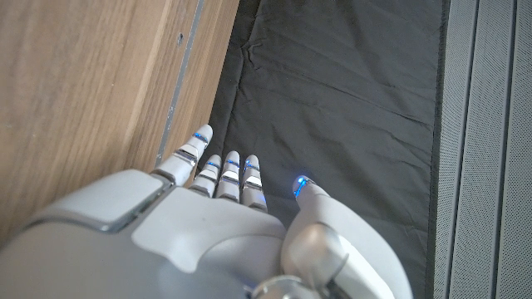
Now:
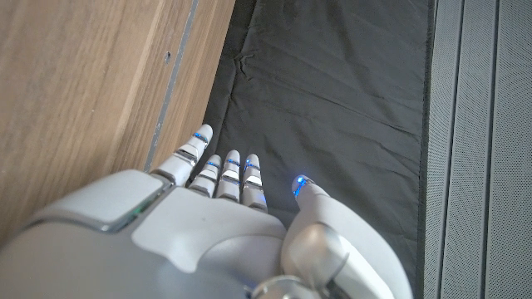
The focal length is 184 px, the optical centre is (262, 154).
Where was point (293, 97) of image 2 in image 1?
[302, 86]
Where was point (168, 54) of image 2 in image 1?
[180, 35]
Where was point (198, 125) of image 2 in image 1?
[206, 116]
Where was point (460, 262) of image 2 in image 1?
[470, 255]
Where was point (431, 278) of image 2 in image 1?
[439, 271]
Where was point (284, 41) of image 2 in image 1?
[292, 28]
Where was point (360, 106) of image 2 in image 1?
[370, 95]
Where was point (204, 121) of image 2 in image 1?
[213, 111]
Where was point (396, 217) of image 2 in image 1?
[406, 207]
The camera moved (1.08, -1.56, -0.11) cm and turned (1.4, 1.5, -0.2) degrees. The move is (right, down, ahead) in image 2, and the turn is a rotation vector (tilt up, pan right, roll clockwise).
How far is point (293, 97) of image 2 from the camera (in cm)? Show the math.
Same point in image 1: (302, 86)
Lens distortion: small, but non-square pixels can throw off triangulation
Estimated depth ≈ 61.8 cm
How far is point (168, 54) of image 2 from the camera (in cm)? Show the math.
Same point in image 1: (180, 35)
Lens distortion: small, but non-square pixels can throw off triangulation
Estimated depth ≈ 23.4 cm
